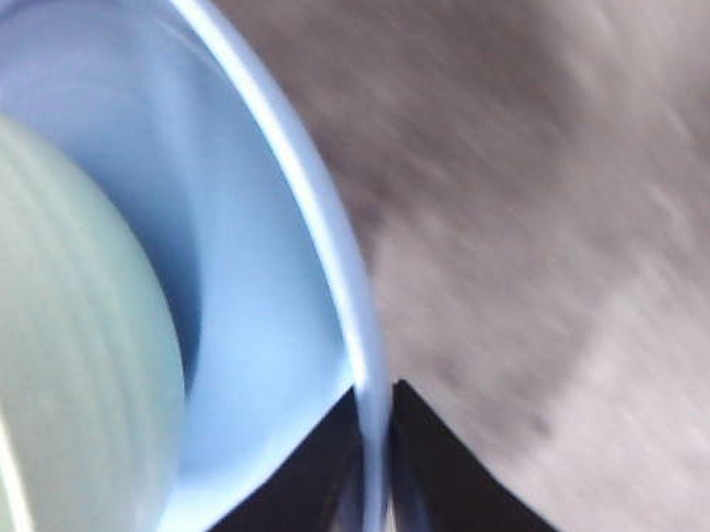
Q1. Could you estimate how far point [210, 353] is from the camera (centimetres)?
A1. Approx. 15.3 cm.

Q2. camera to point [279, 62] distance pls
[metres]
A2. Approx. 0.161 m.

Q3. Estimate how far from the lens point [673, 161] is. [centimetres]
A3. Approx. 12.4 cm.

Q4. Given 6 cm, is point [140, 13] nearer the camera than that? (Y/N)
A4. N.

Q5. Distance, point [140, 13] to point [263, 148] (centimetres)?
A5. Approx. 3.9 cm.

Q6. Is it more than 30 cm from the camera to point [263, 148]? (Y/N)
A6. N.

